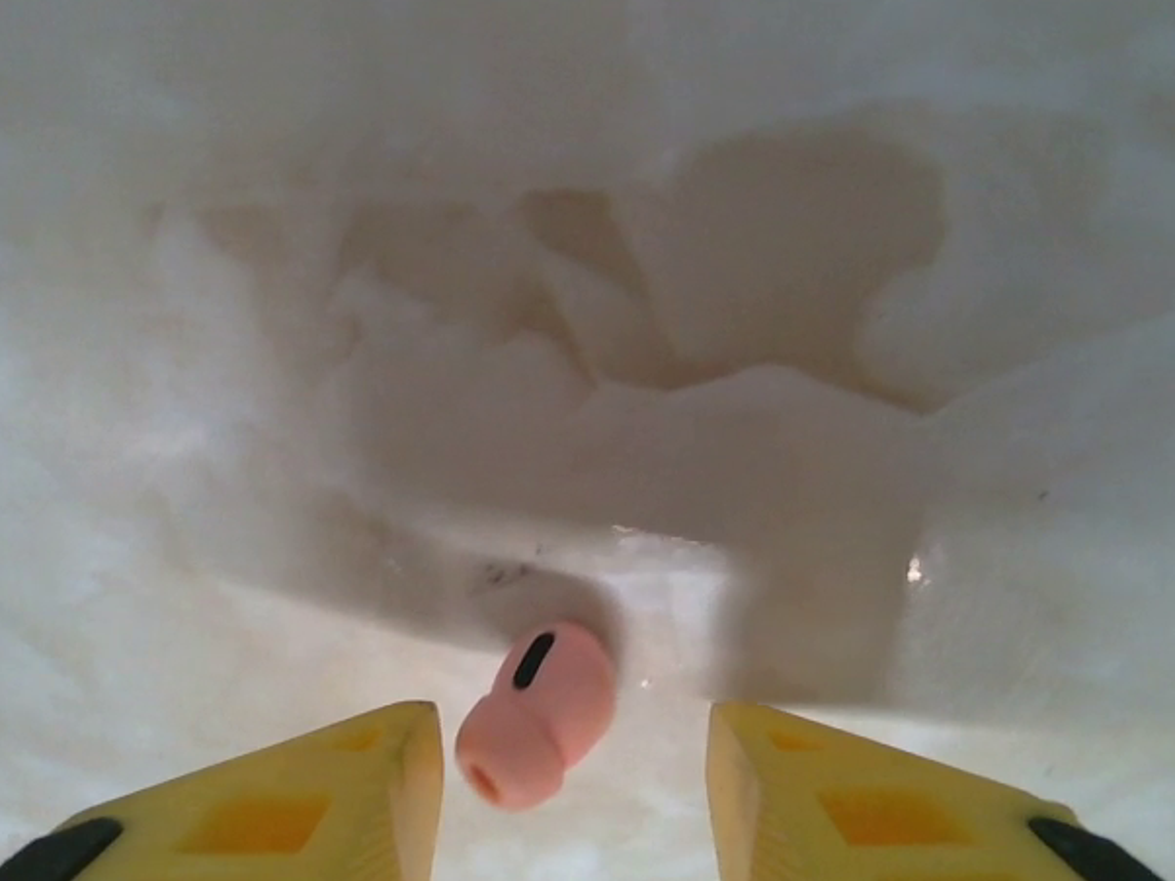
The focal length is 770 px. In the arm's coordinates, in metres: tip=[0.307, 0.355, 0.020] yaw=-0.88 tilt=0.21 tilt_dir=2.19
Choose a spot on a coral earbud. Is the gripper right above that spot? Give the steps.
Coral earbud: at (545, 712)
Going straight down, the gripper lands at: (575, 738)
Offset right in the picture ≈ -0.003 m
Offset up in the picture ≈ 0.008 m
Picture right, in the arm's axes = (cos(yaw), sin(yaw)) = (cos(-0.88), sin(-0.88)) = (0.637, -0.771)
Picture up, in the arm's axes = (-sin(yaw), cos(yaw)) = (0.771, 0.637)
Move = offset right × picture right + offset up × picture up = -0.003 × (0.637, -0.771) + 0.008 × (0.771, 0.637) = (0.004, 0.007) m
Goal = tip + move = (0.307, 0.355) + (0.004, 0.007) = (0.311, 0.362) m
Length of the move = √(0.004² + 0.007²) = 0.008 m
Lined up (within 0.02 m)? 0.008 < 0.02, so yes
